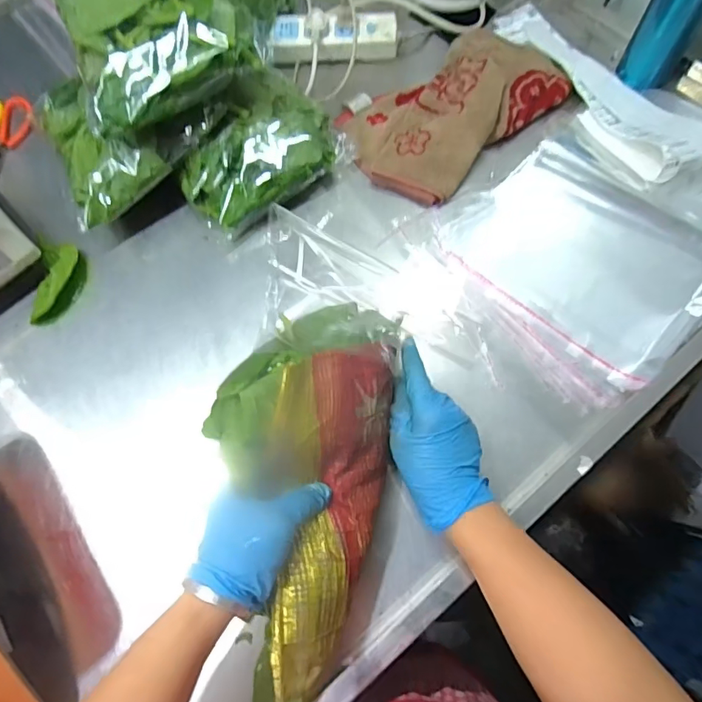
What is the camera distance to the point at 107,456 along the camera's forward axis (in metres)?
0.483

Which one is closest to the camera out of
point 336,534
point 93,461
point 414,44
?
point 336,534

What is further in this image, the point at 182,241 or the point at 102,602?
the point at 182,241

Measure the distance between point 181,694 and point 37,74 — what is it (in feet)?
2.755

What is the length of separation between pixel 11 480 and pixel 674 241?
74.4 cm

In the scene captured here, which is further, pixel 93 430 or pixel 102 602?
pixel 93 430

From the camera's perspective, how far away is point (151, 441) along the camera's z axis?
0.489m

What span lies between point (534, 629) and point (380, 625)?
13.8 centimetres

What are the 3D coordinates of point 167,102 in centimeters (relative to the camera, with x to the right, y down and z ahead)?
(-19.3, -26.0, 49.2)

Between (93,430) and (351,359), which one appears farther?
(93,430)

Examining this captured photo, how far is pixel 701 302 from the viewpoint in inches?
19.16

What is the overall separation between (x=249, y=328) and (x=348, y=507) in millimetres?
239

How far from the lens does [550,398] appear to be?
18.69 inches

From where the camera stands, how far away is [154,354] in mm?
514

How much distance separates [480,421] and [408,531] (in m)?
0.131

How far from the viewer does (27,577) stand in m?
0.439

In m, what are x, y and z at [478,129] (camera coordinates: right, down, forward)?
(0.154, -0.267, 0.565)

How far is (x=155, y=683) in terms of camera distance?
26.8cm

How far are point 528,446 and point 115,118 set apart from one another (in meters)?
0.533

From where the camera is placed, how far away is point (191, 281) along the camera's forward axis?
55.3 centimetres

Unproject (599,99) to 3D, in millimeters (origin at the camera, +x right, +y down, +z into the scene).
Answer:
(317, -321, 598)

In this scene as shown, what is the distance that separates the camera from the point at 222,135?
54.3 cm

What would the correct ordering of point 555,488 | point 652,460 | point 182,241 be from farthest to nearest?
point 652,460
point 182,241
point 555,488
